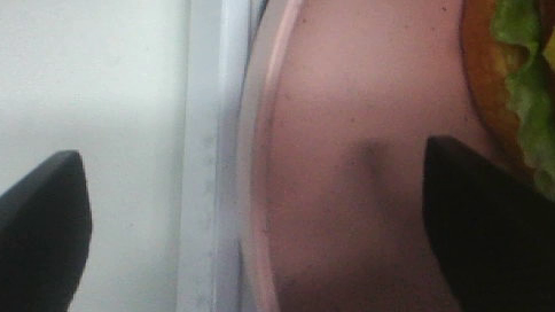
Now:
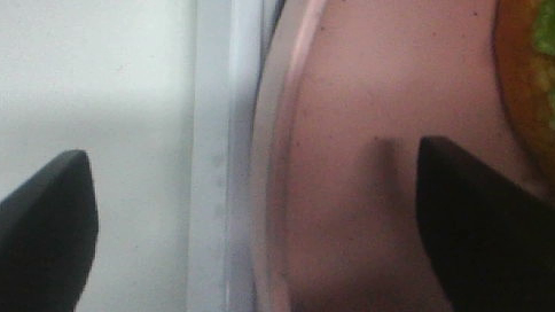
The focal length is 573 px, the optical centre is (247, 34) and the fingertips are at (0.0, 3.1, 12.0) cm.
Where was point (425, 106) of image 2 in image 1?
[399, 96]
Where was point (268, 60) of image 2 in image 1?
[255, 48]
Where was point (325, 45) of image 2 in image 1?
[306, 36]
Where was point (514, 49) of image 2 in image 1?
[477, 40]
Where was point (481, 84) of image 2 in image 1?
[449, 73]
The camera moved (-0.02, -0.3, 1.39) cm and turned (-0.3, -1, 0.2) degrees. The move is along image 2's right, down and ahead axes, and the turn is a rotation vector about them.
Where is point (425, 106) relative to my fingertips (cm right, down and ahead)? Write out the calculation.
Same point in image 1: (399, 96)
Lens distortion: small
Corrected for the turn = (399, 96) rotated by (0.3, 1, -0.2) degrees = (410, 93)
Shift in x = 410 - 425 = -15 px
Pixels from centre = 410 - 247 = 163 px
Depth = (focal length * move right - pixels from centre * move ahead) / shift = (573 * (-0.02) - 163 * 1.39) / (-15) = (-11.46 - 226.57) / (-15) = -238.03 / (-15) = 15.9 cm
Right of the camera = (x - centre x) * depth / focal length = (425 - 247) * 15.9 / 573 = 4.9 cm
Down from the camera = (y - centre y) * depth / focal length = (106 - 34) * 15.9 / 573 = 2.0 cm
From the fingertips = (right, down, depth) - fingertips = (4.9, 2.0, 15.9) - (0.0, 3.1, 12.0) = (4.9, -1.1, 3.9) cm
Between the fingers? no
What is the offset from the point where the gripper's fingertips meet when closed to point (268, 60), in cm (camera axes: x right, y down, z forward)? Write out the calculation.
Same point in image 1: (255, 48)
Lens distortion: small
Corrected for the turn = (255, 48) rotated by (0.3, 1, -0.2) degrees = (265, 45)
Shift in y = 45 - 60 = -15 px
Pixels from centre = 45 - 34 = 11 px
Depth = (focal length * move down - pixels from centre * move ahead) / shift = (573 * (-0.3) - 11 * 1.39) / (-15) = (-171.9 - 15.29) / (-15) = -187.19 / (-15) = 12.5 cm
Right of the camera = (x - centre x) * depth / focal length = (268 - 247) * 12.5 / 573 = 0.5 cm
Down from the camera = (y - centre y) * depth / focal length = (60 - 34) * 12.5 / 573 = 0.6 cm
From the fingertips = (right, down, depth) - fingertips = (0.5, 0.6, 12.5) - (0.0, 3.1, 12.0) = (0.5, -2.5, 0.5) cm
Between the fingers? no
